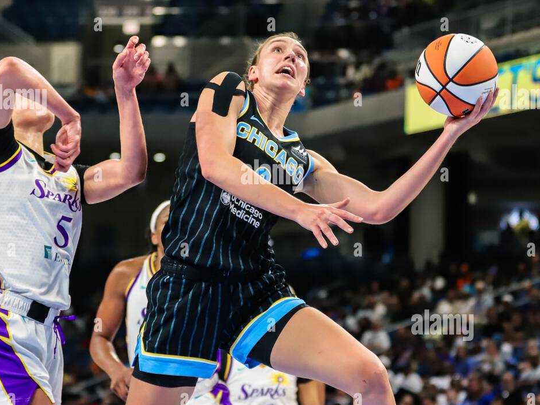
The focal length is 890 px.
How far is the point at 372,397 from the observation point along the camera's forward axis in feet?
10.8

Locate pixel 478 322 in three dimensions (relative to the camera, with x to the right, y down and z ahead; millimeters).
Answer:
(2892, 1666, 12275)

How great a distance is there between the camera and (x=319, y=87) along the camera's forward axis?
15763 mm

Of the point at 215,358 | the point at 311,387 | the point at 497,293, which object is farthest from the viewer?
the point at 497,293

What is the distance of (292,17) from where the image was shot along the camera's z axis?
16170 mm

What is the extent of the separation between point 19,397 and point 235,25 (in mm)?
13002

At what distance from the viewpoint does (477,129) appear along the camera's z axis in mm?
15562

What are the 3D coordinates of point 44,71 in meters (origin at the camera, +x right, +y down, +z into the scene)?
(-4.03, -2.34, 15.84)

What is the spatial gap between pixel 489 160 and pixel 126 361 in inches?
383

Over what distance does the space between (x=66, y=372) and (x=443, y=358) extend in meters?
5.64

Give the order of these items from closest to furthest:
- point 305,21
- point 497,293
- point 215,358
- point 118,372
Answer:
1. point 215,358
2. point 118,372
3. point 497,293
4. point 305,21

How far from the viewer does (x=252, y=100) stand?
149 inches

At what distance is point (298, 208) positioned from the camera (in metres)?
3.16

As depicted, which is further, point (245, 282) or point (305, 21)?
point (305, 21)

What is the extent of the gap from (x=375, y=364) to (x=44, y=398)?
130 centimetres

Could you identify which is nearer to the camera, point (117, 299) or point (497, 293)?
point (117, 299)

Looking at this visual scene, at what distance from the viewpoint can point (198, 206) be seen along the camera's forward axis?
3.62m

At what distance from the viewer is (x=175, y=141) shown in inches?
665

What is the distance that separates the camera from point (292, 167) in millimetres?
3806

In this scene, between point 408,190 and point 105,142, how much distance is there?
13751 millimetres

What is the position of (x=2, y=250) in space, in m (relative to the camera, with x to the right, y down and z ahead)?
(-1.08, 0.19, 3.58)

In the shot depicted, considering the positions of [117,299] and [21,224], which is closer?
[21,224]

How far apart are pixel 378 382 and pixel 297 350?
34cm
